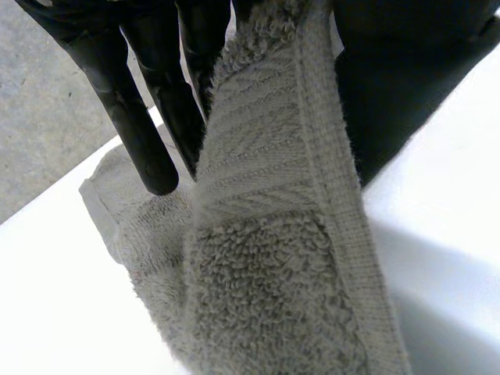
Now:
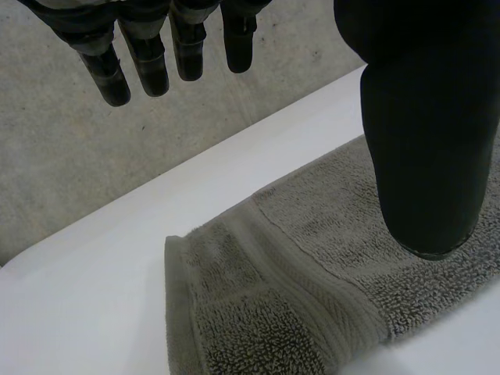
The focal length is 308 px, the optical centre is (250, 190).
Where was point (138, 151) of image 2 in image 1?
[70, 122]
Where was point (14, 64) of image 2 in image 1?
out of view
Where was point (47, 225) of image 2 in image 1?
out of view
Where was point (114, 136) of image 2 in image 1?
[36, 108]
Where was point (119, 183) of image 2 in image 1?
[56, 162]
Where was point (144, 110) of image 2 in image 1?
[66, 73]
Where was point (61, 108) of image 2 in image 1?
out of view
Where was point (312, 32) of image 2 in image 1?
out of view
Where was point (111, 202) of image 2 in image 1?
[52, 185]
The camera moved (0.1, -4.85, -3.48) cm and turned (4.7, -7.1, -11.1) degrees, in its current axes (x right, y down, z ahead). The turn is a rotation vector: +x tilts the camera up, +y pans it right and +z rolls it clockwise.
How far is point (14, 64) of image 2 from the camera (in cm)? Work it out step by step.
Same point in image 1: out of view, so can't triangulate
Estimated depth ~ 50.5 cm
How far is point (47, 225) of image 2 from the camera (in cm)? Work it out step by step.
Same point in image 1: out of view, so can't triangulate
Estimated depth ~ 58.8 cm
